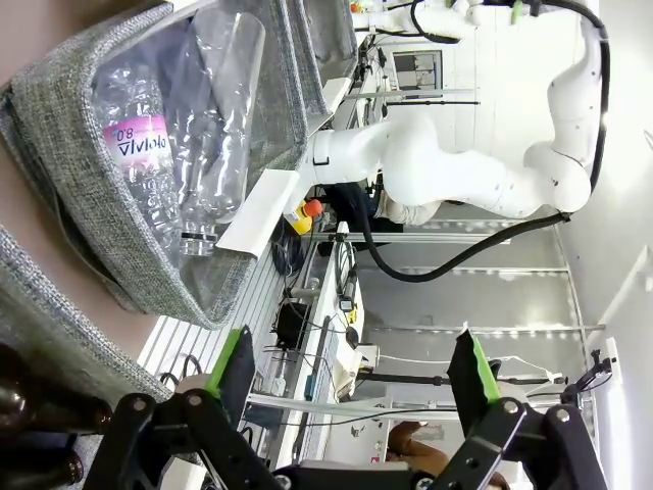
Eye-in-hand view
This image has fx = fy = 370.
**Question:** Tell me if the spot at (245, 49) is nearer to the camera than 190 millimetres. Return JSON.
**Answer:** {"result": false}

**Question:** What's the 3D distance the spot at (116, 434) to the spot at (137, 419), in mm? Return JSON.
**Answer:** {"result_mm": 8}

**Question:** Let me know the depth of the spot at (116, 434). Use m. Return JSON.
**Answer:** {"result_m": 0.080}

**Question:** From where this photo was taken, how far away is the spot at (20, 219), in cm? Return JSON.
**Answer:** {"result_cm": 17.8}

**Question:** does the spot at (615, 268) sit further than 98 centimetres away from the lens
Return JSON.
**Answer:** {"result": true}

